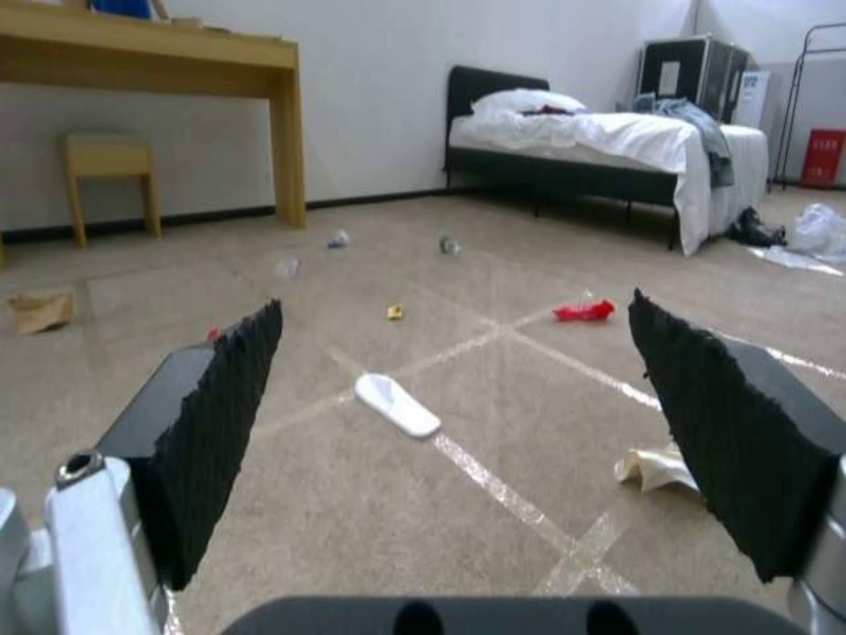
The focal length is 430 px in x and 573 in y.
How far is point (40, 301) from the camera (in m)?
1.366
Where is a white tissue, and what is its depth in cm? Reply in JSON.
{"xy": [657, 466], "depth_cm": 83.8}
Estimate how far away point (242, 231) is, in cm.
250.8
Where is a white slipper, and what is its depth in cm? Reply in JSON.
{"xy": [397, 405], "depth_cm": 106.2}
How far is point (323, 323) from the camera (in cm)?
147.8
